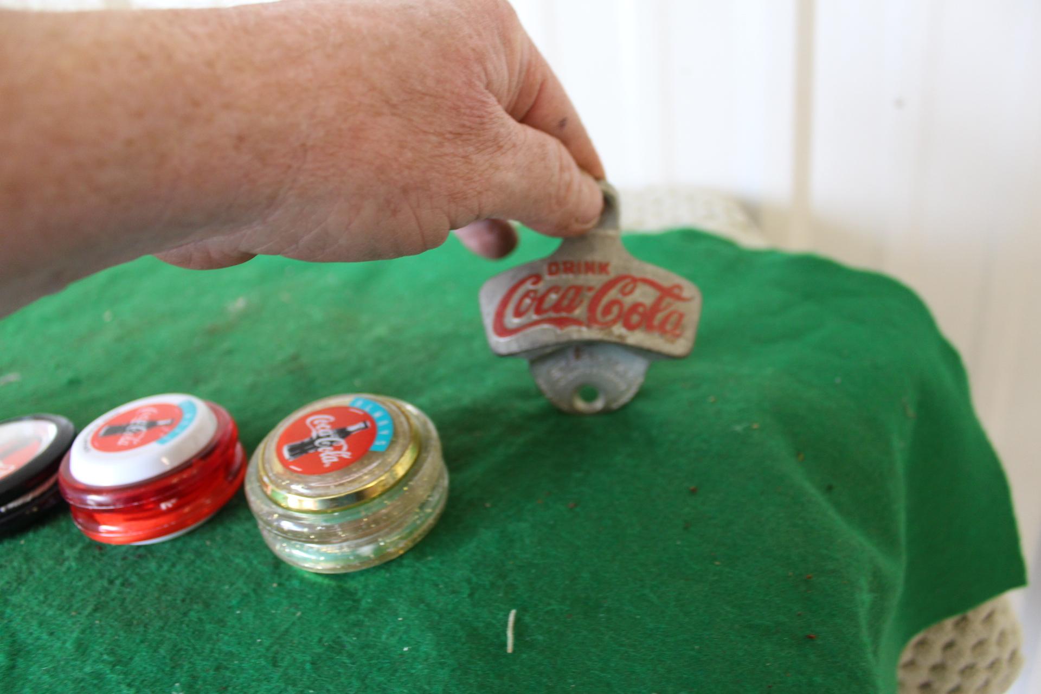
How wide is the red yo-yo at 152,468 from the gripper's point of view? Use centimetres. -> About 5 cm, judging by the image.
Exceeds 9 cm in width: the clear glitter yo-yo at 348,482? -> no
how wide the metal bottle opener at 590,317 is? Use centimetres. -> 7 cm or so.
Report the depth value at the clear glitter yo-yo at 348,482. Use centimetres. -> About 24 cm.
